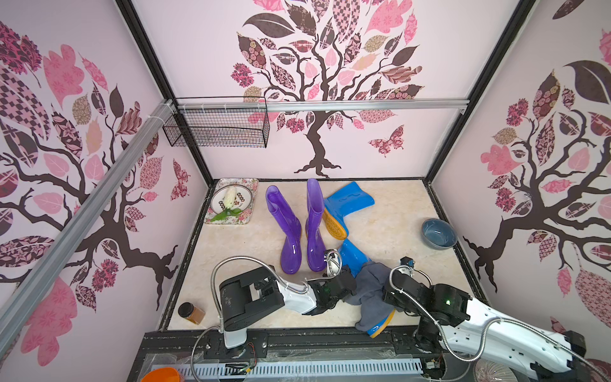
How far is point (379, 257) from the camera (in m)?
0.954
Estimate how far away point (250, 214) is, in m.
1.080
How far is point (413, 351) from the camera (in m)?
0.731
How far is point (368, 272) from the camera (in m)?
0.807
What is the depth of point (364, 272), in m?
0.819
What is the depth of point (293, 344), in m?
0.760
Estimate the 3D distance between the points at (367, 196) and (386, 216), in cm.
12.9
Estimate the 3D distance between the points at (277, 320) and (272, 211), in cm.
38.1
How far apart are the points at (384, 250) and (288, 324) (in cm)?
47.5
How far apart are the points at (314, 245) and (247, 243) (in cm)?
30.1
